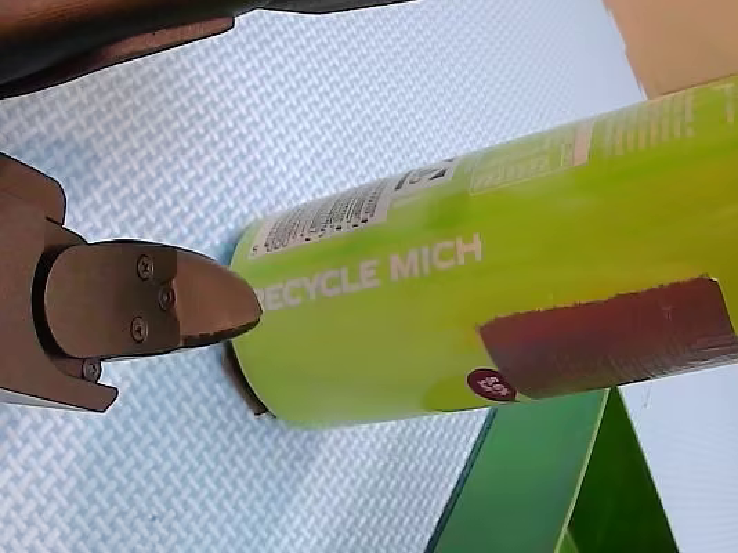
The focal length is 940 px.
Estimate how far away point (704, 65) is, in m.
2.470
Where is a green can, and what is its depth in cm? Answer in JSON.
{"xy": [665, 235], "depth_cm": 16.0}
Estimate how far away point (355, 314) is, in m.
0.198
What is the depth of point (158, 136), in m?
0.216
